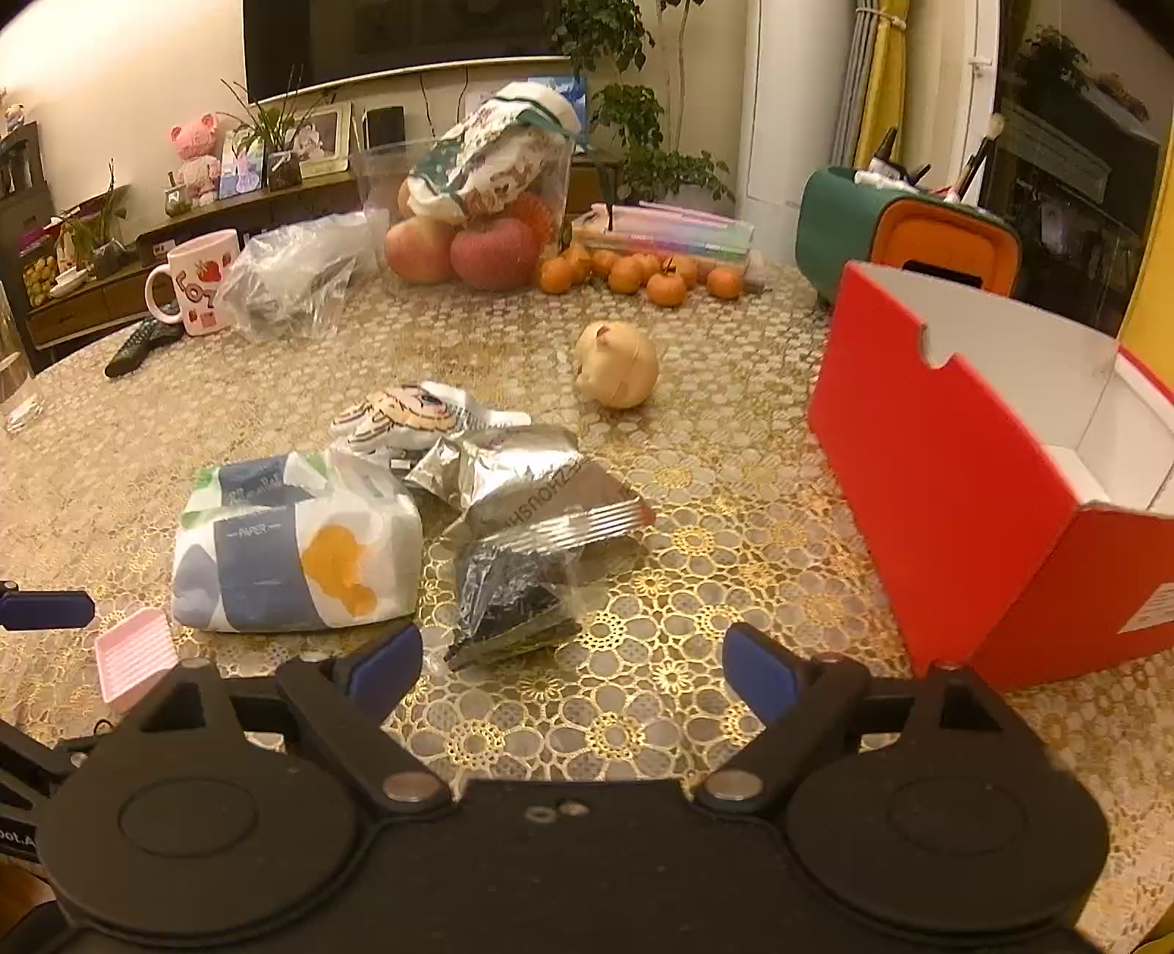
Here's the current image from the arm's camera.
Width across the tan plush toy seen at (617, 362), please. 4.7 centimetres
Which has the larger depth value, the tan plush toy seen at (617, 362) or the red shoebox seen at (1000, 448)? the tan plush toy
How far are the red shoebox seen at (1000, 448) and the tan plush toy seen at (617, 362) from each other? 20.4 centimetres
